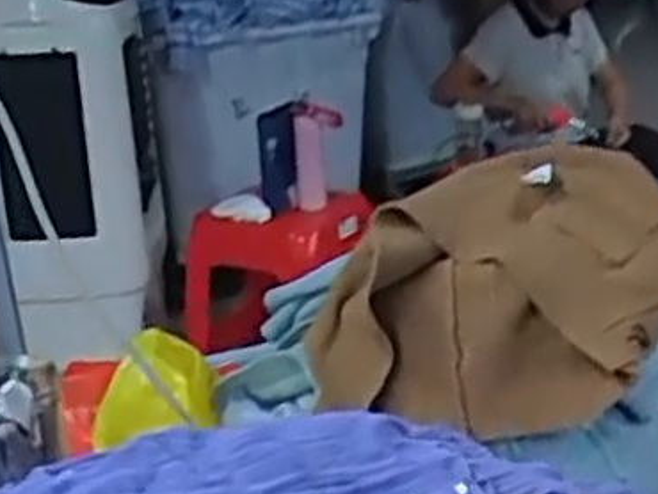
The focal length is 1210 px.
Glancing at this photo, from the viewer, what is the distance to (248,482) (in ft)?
2.69

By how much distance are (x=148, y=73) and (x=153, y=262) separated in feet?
1.43

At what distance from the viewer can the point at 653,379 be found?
1.13 m

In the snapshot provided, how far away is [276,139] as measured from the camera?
2482mm

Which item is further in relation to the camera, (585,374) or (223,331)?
(223,331)

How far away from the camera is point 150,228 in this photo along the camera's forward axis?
2.84 meters

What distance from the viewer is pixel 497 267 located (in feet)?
3.59

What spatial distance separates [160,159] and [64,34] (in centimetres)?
59.5

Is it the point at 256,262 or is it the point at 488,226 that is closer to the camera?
the point at 488,226

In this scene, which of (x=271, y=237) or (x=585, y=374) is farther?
(x=271, y=237)

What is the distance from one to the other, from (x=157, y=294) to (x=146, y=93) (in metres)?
0.47

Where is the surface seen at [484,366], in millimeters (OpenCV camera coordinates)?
(137, 106, 1061)

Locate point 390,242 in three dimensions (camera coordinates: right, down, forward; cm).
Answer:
(5.7, -0.4, 112.2)

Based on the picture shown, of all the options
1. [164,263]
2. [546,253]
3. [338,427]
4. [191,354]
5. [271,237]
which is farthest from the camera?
[164,263]

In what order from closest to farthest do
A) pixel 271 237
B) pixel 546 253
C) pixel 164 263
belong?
pixel 546 253 → pixel 271 237 → pixel 164 263

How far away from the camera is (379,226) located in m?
1.13

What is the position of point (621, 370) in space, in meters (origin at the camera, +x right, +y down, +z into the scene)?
(0.255, 0.108, 1.046)

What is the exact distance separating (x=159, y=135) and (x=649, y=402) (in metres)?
1.93

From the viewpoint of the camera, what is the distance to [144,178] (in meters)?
2.78

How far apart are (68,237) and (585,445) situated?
156.0 cm

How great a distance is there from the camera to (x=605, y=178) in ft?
3.97

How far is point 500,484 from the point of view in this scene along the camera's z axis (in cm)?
88.0

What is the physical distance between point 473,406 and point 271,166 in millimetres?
1456
